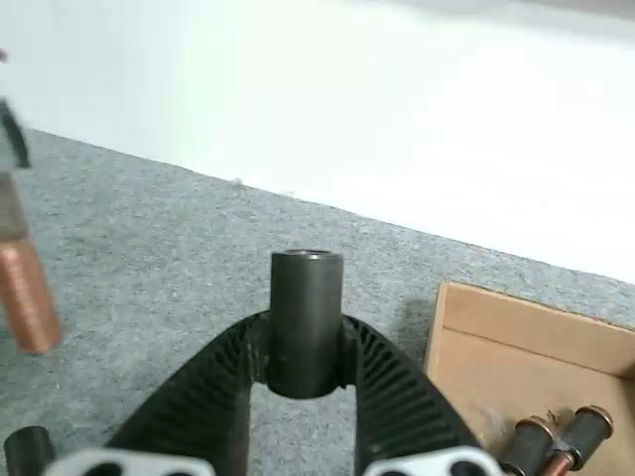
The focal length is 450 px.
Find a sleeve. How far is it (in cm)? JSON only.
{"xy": [306, 317], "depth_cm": 11.5}
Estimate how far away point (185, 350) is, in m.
0.284
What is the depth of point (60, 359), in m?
0.264
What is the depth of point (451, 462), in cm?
7.5
